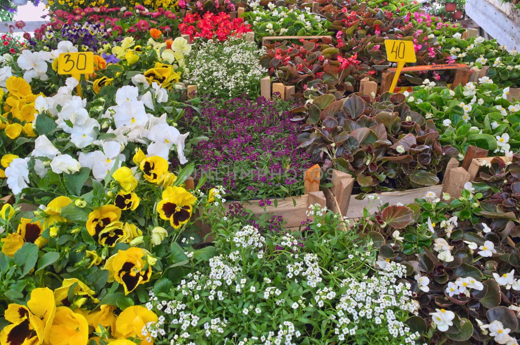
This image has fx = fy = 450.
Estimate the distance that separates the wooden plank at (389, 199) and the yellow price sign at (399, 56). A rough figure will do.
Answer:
423 millimeters.
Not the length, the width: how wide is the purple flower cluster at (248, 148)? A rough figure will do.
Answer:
315 millimeters.
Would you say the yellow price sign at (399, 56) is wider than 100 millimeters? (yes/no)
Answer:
No.
